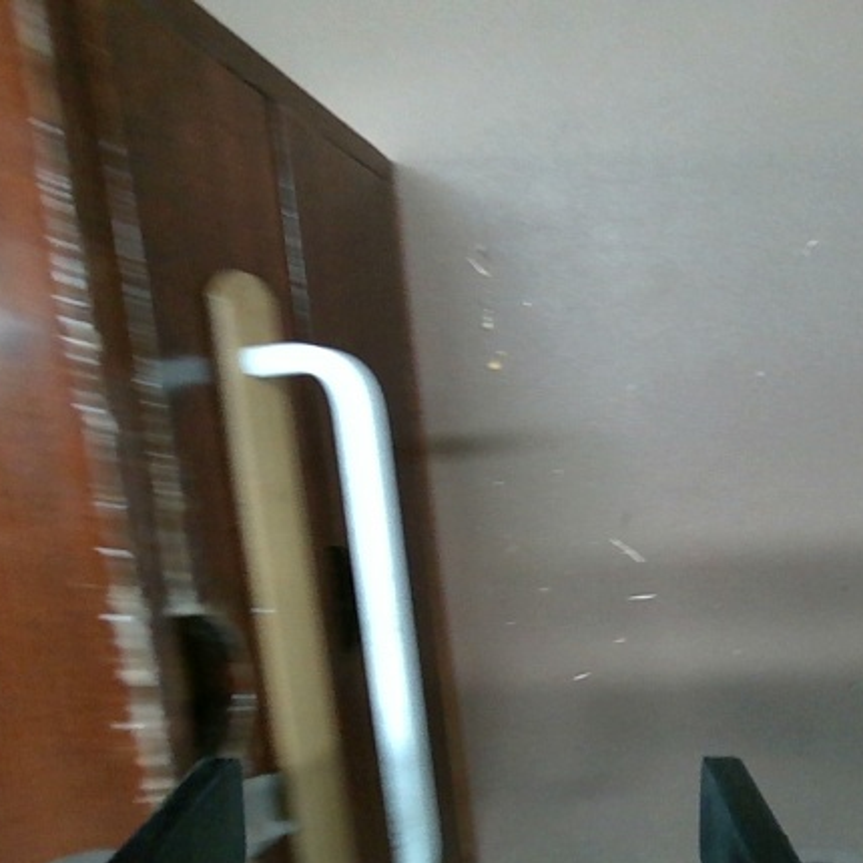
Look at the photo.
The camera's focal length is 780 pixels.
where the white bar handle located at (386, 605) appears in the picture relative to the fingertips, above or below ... above
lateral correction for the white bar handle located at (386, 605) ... left
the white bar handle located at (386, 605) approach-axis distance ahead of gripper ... 0.042 meters
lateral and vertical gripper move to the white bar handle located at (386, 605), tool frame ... left by 0.025 meters, then up by 0.029 meters
